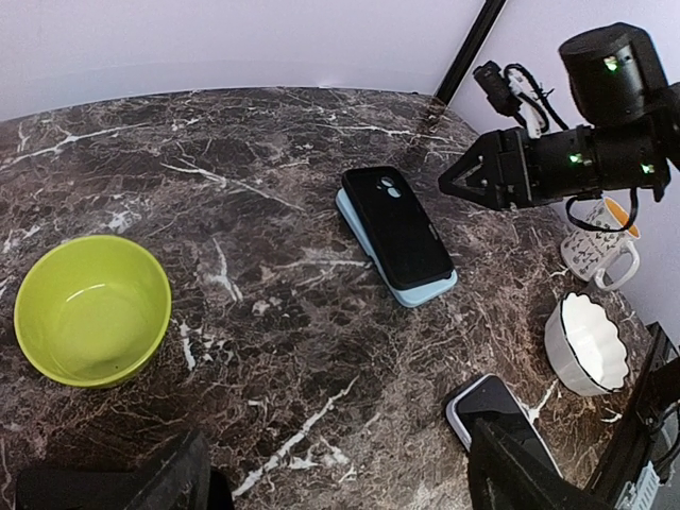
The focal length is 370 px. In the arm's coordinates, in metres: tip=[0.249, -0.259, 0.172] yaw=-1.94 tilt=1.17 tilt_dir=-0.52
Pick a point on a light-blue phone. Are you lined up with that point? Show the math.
Light-blue phone: at (430, 292)
Where the gripper would land, going straight down: (260, 490)
Error right in the picture ~ 0.148 m
Error up in the picture ~ 0.186 m
Picture right, in the arm's axes = (cos(yaw), sin(yaw)) = (cos(-1.94), sin(-1.94)) = (-0.361, -0.933)
Picture up, in the arm's axes = (-sin(yaw), cos(yaw)) = (0.933, -0.361)
Move = error right * picture right + error up * picture up = 0.148 * (-0.361, -0.933) + 0.186 * (0.933, -0.361) = (0.120, -0.205) m
Target = tip + move = (0.249, -0.259) + (0.120, -0.205) = (0.369, -0.464) m
Length of the move = sqrt(0.120**2 + (-0.205)**2) = 0.238 m
Lined up (within 0.02 m)? 0.238 >= 0.02, so no
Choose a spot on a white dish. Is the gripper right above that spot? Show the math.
White dish: at (583, 342)
Where the gripper would land, going straight down: (260, 490)
Error right in the picture ~ 0.396 m
Error up in the picture ~ 0.154 m
Picture right, in the arm's axes = (cos(yaw), sin(yaw)) = (cos(-1.94), sin(-1.94)) = (-0.361, -0.933)
Picture up, in the arm's axes = (-sin(yaw), cos(yaw)) = (0.933, -0.361)
Move = error right * picture right + error up * picture up = 0.396 * (-0.361, -0.933) + 0.154 * (0.933, -0.361) = (0.001, -0.425) m
Target = tip + move = (0.249, -0.259) + (0.001, -0.425) = (0.250, -0.684) m
Length of the move = sqrt(0.001**2 + (-0.425)**2) = 0.425 m
Lined up (within 0.02 m)? 0.425 >= 0.02, so no
